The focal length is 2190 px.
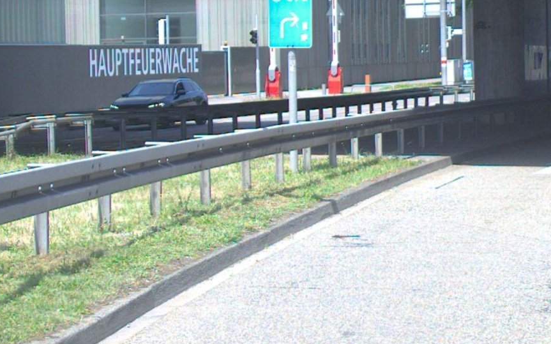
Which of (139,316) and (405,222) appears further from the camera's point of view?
(405,222)

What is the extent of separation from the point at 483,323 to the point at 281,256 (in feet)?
15.4

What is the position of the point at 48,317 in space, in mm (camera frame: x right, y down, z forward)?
(-1313, 836, 12720)

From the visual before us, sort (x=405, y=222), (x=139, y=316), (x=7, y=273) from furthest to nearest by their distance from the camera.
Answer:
(x=405, y=222), (x=7, y=273), (x=139, y=316)

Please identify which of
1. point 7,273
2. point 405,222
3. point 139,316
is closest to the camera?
point 139,316

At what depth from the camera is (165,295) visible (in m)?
14.4

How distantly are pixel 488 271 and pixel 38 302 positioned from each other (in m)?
4.86

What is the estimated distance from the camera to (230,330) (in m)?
13.4

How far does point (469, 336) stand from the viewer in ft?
43.3

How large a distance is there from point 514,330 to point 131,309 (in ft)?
7.79

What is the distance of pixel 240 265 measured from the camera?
55.3 feet

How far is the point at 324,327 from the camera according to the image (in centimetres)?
1360

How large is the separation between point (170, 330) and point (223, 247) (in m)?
3.60

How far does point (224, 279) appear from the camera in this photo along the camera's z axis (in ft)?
53.0

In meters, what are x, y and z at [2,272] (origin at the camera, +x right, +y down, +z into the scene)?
(-1.88, 0.69, 15.07)

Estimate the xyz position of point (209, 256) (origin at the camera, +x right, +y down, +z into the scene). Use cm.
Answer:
(-49, 63, 1653)

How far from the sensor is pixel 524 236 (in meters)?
20.6

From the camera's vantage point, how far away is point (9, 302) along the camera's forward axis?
13441mm

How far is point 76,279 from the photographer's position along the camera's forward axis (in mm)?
14446

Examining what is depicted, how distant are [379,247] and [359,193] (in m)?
5.24

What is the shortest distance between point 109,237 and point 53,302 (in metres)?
4.38
